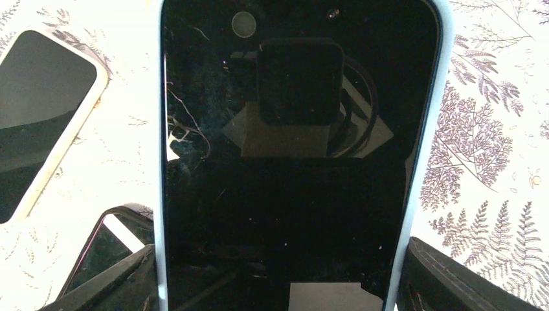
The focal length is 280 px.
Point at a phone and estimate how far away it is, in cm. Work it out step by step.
Position in the image: (289, 194)
Edge pixels: (163, 154), (427, 155)
Apparent size = √((427 − 163)² + (155 − 154)²) = 264 px
Real size ≈ 6.9 cm
Distance from the camera = focal length × real size ÷ apparent size = 280 × 6.9 ÷ 264 = 7.3 cm
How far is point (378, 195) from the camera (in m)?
0.074
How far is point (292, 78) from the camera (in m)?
0.068
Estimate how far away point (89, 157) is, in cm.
22.9
